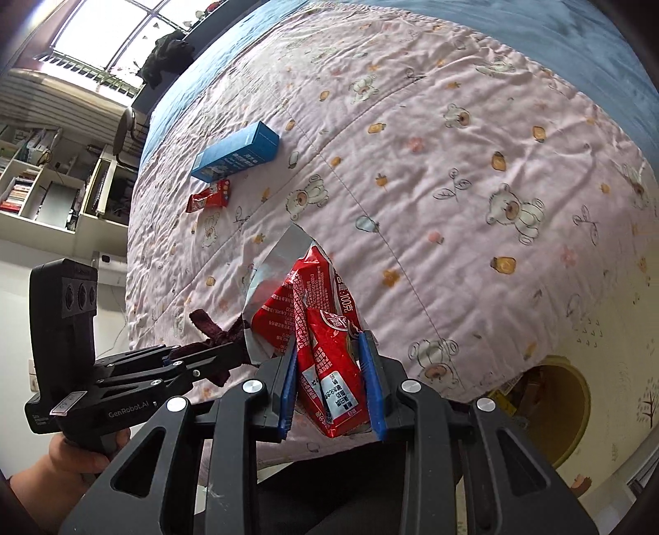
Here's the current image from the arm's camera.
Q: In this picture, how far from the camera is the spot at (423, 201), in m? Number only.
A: 0.221
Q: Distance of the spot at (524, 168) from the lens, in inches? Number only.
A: 6.7
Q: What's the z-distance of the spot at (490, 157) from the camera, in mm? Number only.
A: 189
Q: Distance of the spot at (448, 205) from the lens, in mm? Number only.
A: 208
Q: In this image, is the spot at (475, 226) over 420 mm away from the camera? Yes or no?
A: No.
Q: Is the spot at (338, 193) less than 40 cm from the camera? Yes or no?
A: Yes.
